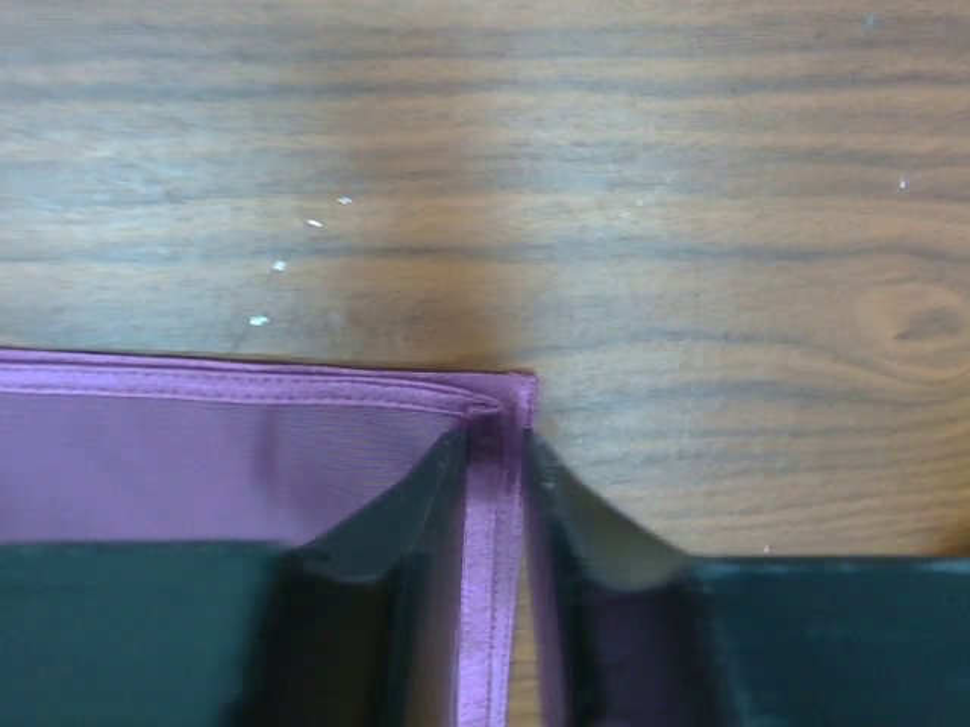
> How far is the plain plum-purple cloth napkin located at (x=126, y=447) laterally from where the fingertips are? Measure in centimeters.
left by 9.1 centimeters
